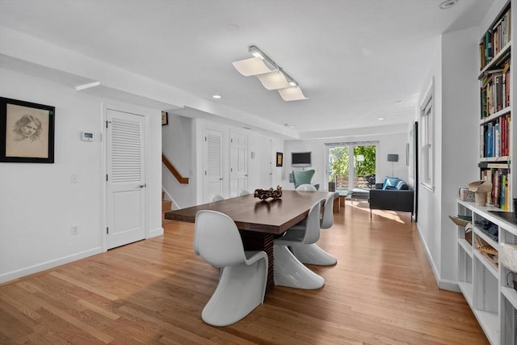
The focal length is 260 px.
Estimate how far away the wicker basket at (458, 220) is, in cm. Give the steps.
Edge pixels: (448, 216), (470, 223)
Real size: about 18.8 cm
Size in pixels = sqrt((470 - 448)^2 + (223 - 216)^2) = 23 px
Distance from the camera = focal length * real size / size in pixels = 260 * 18.8 / 23 = 212.5 cm
